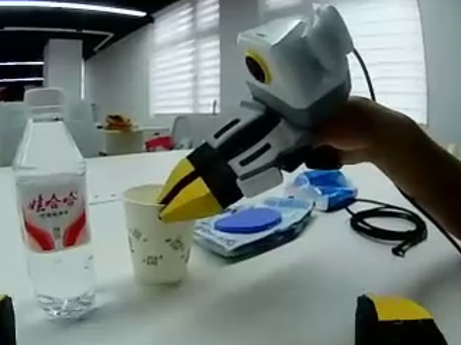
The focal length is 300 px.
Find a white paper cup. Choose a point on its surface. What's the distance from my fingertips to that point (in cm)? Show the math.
Where the fingertips would meet: pixel (188, 277), depth ≈ 12.4 cm
White paper cup: pixel (158, 244), depth ≈ 24.2 cm
Ahead = object depth − fingertip depth = 24.2 − 12.4 = 11.8 cm
Right of the fingertips ≈ -2.7 cm
Down from the fingertips ≈ 1.8 cm
Distance = √(ahead² + right² + down²) = √(11.8² + (-2.7)² + 1.8²) = 12.2 cm
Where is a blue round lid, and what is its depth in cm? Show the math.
Location: (251, 220)
Edges: (217, 220), (281, 220)
Size in pixels = 281 − 217 = 64 px
True size ≈ 8.5 cm
Distance from the camera = focal length × true size / size in pixels = 300 × 8.5 / 64 = 39.8 cm
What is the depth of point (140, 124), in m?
5.015
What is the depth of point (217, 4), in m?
3.314
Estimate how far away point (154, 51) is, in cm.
454.3
